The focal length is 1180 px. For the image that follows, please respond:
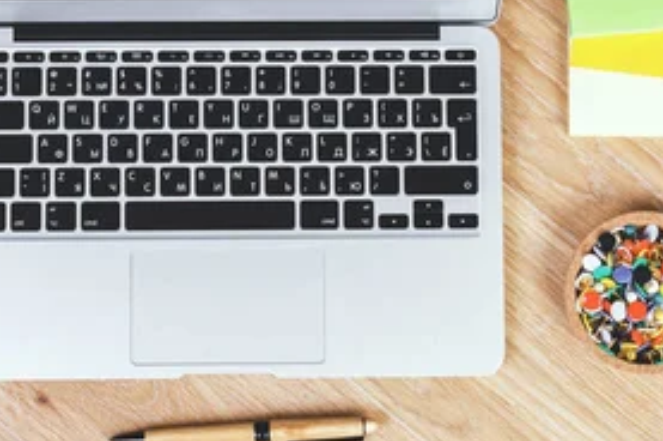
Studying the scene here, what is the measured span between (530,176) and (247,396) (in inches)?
10.7

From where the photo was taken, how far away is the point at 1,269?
2.86ft

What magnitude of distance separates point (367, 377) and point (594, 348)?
0.17m

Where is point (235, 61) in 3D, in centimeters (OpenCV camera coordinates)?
(-7, -12, 87)

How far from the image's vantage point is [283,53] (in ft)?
2.87

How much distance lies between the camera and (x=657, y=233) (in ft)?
2.89

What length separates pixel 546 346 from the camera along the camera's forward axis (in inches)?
35.0

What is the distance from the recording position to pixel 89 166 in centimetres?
87

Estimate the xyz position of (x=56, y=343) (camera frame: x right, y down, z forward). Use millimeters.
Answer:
(-203, 91, 877)

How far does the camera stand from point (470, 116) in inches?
34.1

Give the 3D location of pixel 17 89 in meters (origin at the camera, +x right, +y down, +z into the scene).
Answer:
(-0.23, -0.10, 0.87)

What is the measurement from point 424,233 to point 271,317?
129mm

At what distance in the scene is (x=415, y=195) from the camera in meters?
0.86

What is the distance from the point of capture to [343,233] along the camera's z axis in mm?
866

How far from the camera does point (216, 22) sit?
0.88 m

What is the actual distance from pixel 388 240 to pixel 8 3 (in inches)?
12.9

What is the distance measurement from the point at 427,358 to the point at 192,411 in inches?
7.2

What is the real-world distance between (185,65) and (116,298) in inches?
7.0
